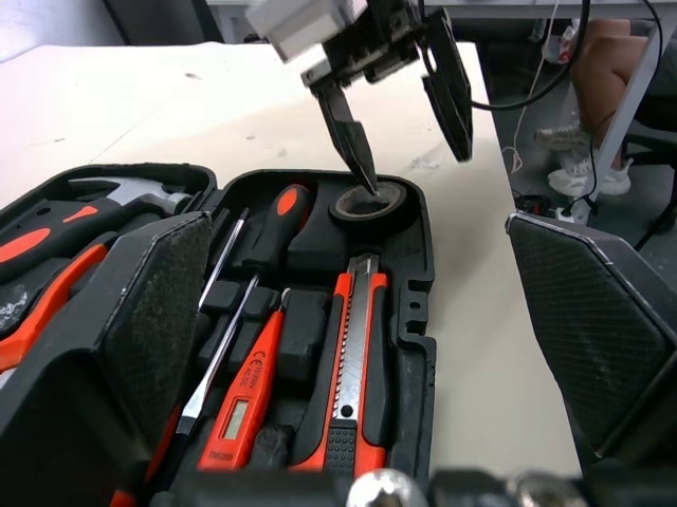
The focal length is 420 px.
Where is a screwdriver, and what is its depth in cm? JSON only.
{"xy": [226, 451], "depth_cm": 16.8}
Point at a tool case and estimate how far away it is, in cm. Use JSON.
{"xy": [95, 396], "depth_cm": 5.8}
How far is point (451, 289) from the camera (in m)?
0.269
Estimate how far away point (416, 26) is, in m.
0.229
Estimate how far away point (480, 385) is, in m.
0.210
